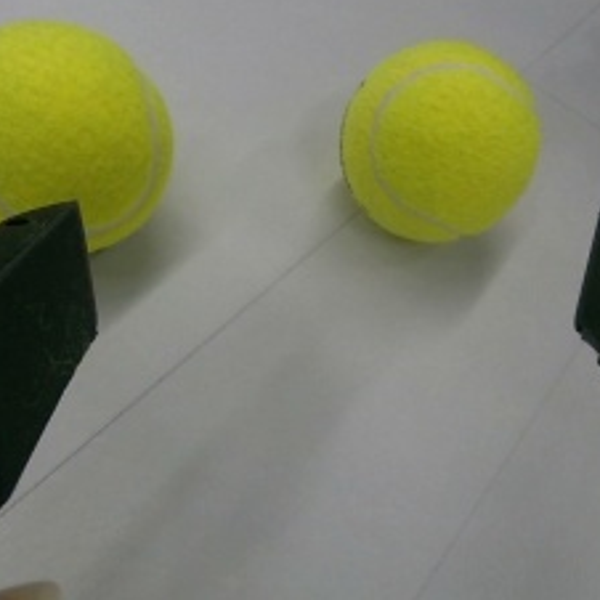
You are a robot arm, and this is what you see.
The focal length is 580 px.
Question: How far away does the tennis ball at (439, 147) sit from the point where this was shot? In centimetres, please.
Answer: 16.9

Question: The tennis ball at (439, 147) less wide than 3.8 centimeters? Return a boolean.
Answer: False

